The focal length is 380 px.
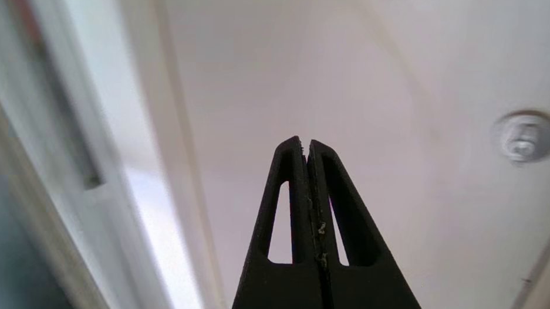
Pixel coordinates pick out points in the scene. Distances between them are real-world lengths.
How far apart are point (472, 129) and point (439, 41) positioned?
0.09 meters

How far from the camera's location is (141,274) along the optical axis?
33.91 inches

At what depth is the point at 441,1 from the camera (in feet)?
1.07

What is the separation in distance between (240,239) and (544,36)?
0.53 metres

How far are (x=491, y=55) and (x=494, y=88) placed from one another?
0.03 metres

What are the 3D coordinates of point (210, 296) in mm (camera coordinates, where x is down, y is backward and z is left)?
(306, -811, 140)

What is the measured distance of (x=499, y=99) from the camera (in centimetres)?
33.8

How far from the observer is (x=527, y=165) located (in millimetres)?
352

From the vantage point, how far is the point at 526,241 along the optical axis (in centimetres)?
39.0

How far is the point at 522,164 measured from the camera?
35.4cm

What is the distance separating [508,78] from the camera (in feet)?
1.07

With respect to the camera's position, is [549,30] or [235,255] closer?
[549,30]

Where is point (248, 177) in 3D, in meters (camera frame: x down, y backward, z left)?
(0.035, -0.586, 0.041)

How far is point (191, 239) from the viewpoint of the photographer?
2.393ft

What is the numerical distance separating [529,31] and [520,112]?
69 mm

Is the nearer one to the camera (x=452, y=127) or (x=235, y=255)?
(x=452, y=127)

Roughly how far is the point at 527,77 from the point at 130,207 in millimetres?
694

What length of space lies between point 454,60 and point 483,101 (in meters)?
0.05

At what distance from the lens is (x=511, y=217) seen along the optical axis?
1.268 feet

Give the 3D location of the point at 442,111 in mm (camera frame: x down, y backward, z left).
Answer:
(-42, -374, -164)
